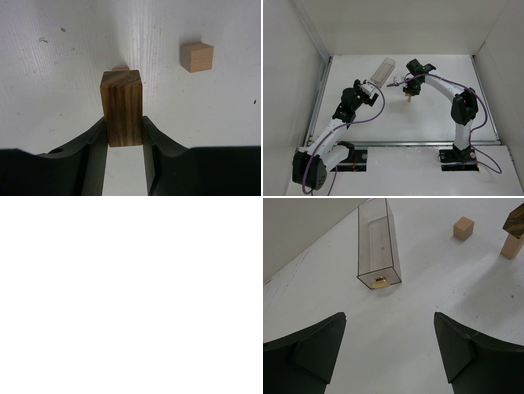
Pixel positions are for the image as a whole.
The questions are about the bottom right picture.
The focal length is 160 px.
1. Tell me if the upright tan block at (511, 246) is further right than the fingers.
yes
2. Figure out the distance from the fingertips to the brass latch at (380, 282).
188 mm
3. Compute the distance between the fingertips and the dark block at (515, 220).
224 mm
